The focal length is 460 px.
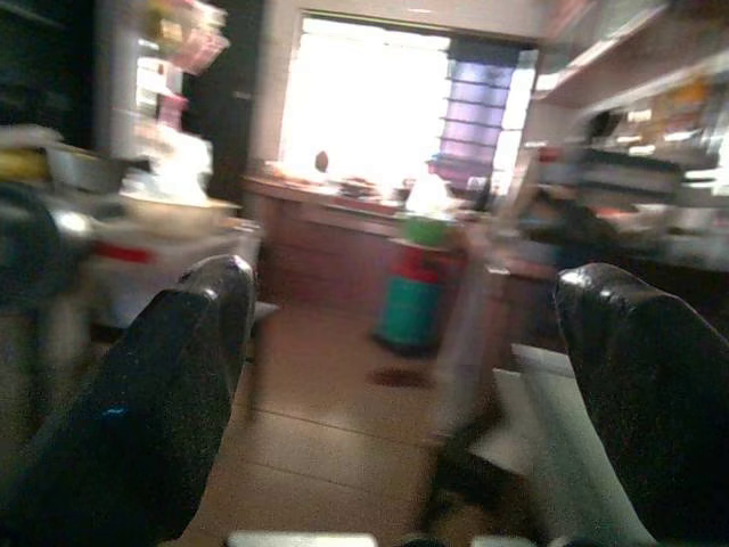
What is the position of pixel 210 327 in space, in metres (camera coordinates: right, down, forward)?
(-0.024, 0.010, 0.072)

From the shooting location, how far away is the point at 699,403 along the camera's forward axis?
61 millimetres

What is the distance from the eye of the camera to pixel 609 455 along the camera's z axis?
80 mm

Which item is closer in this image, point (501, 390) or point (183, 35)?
point (501, 390)

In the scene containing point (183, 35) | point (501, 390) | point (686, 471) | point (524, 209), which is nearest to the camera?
point (686, 471)

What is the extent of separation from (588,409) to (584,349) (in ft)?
0.04

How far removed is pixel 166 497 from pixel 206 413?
0.01 meters

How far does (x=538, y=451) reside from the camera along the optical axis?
374 millimetres

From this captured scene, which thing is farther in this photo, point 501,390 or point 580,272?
point 501,390

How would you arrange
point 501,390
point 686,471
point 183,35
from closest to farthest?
1. point 686,471
2. point 501,390
3. point 183,35

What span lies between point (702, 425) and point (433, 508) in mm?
974

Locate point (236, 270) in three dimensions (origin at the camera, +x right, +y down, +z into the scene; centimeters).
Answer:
(-2.4, 0.1, 9.0)

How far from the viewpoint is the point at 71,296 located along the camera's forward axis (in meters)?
0.98

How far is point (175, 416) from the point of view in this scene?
0.06 meters

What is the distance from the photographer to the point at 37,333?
3.054ft

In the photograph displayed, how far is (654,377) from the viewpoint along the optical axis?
0.07m

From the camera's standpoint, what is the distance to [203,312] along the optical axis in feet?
0.23

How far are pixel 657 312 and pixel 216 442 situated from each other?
75 millimetres

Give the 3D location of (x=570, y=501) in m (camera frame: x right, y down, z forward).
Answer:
(0.144, 0.162, 0.313)

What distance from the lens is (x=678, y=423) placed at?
0.209 ft

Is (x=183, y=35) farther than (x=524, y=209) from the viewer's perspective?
Yes
